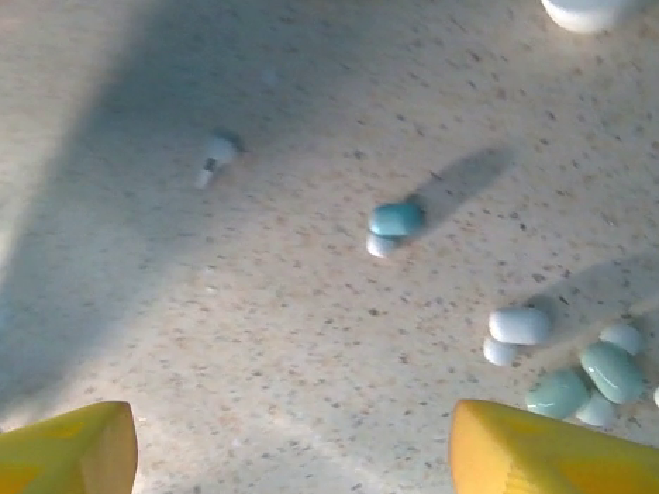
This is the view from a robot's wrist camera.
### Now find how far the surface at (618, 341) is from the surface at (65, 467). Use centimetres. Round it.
Best guess: 19 cm.

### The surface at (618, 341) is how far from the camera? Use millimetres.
Estimated at 201 mm.

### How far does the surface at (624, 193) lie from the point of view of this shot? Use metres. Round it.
0.21 m or so.

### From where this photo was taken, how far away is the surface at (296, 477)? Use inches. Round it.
I'd say 10 in.

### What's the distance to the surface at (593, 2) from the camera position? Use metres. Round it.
Its depth is about 0.20 m.

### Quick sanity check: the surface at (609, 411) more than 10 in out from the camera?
No.

